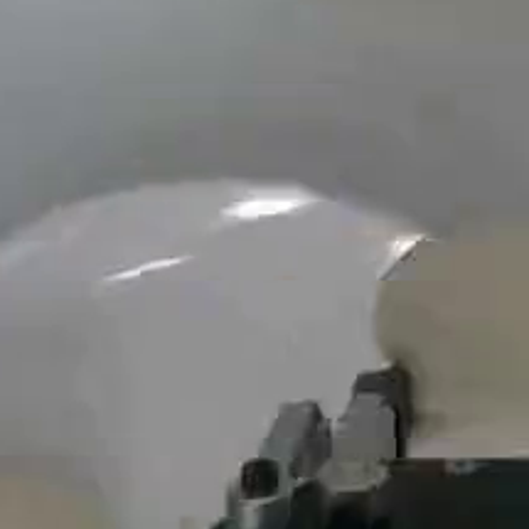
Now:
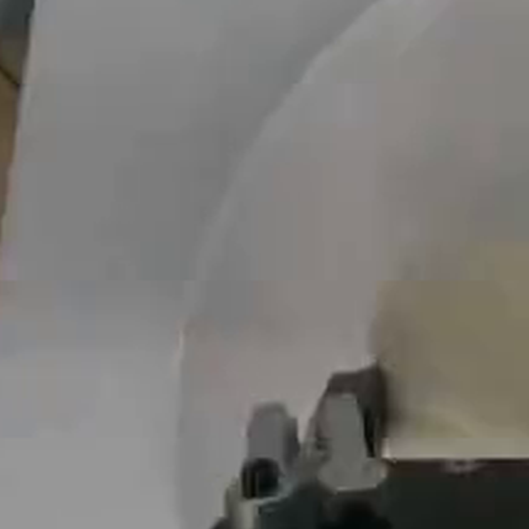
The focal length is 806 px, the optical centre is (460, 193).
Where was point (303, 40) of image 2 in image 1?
out of view
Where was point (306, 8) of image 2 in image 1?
out of view
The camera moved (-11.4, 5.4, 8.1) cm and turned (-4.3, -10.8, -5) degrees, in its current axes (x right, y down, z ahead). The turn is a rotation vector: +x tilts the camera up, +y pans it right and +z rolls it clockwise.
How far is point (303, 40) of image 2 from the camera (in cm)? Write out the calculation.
Same point in image 1: out of view, so can't triangulate
Depth by eye ~ 25.1 cm
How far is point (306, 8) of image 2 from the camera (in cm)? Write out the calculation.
Same point in image 1: out of view, so can't triangulate
Depth by eye ~ 25.1 cm
